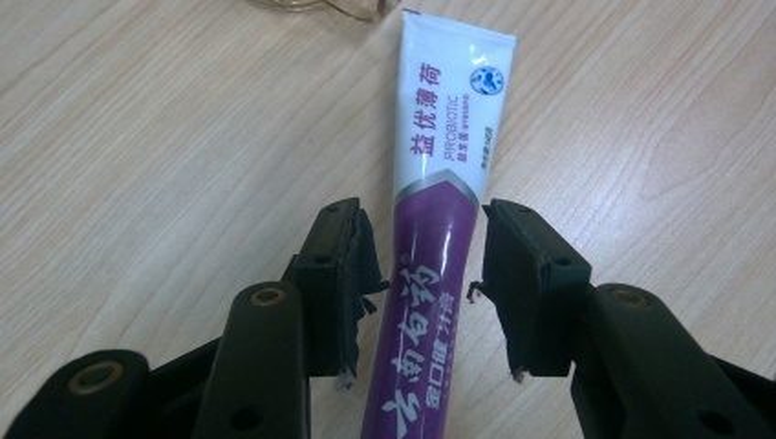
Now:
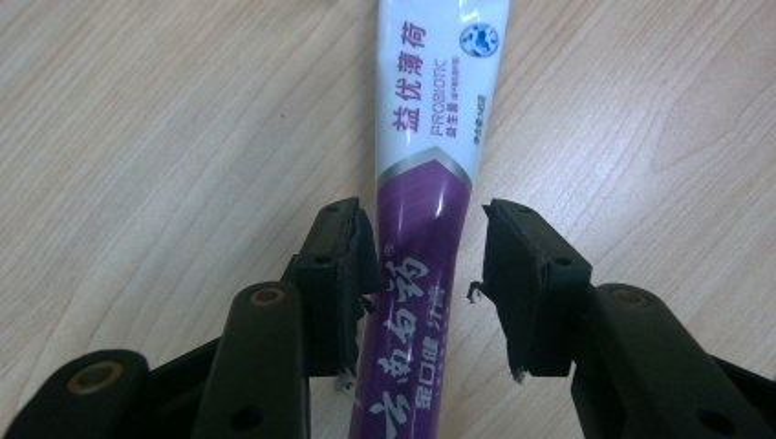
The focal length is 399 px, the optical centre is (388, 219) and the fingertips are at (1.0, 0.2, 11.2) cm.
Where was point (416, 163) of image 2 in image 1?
[430, 183]
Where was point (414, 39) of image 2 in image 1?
[430, 77]
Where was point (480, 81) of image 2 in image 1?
[487, 115]
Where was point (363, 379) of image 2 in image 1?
[375, 378]
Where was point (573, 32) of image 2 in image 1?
[569, 76]
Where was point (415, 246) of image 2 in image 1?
[428, 256]
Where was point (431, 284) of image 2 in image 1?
[442, 291]
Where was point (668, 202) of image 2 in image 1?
[657, 228]
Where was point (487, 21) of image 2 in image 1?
[494, 64]
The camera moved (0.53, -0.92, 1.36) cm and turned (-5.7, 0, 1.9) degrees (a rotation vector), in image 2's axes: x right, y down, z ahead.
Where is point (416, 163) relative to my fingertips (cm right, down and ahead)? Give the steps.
Match in image 1: (430, 183)
Lens distortion: small
Without the rotation = (430, 183) rotated by (5.7, 0, -1.9) degrees = (429, 141)
Parallax in y = 141 - 163 = -22 px
Pixels from centre = 141 - 219 = -78 px
Depth = (focal length · move down - pixels from centre · move ahead) / parallax = (399 · (-0.92) - (-78) · 1.36) / (-22) = (-367.08 - (-106.08)) / (-22) = -261 / (-22) = 11.9 cm
Right of the camera = (x - centre x) · depth / focal length = (416 - 388) · 11.9 / 399 = 0.8 cm
Down from the camera = (y - centre y) · depth / focal length = (163 - 219) · 11.9 / 399 = -1.7 cm
From the fingertips = (right, down, depth) - fingertips = (0.8, -1.7, 11.9) - (1.0, 0.2, 11.2) = (-0.2, -1.9, 0.7) cm
Would closing now pinch that exact spot? maybe
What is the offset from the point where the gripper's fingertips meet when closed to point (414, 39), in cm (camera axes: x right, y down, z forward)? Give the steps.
Match in image 1: (430, 77)
Lens distortion: small
Without the rotation = (430, 77) rotated by (5.7, 0, -1.9) degrees = (426, 29)
Parallax in x = 426 - 414 = 12 px
Pixels from centre = 426 - 388 = 38 px
Depth = (focal length · move right - pixels from centre · move ahead) / parallax = (399 · 0.53 - 38 · 1.36) / 12 = (211.47 - 51.68) / 12 = 159.79 / 12 = 13.3 cm
Right of the camera = (x - centre x) · depth / focal length = (414 - 388) · 13.3 / 399 = 0.9 cm
Down from the camera = (y - centre y) · depth / focal length = (39 - 219) · 13.3 / 399 = -6.0 cm
From the fingertips = (right, down, depth) - fingertips = (0.9, -6.0, 13.3) - (1.0, 0.2, 11.2) = (-0.1, -6.2, 2.1) cm
Would closing now pinch that exact spot? no
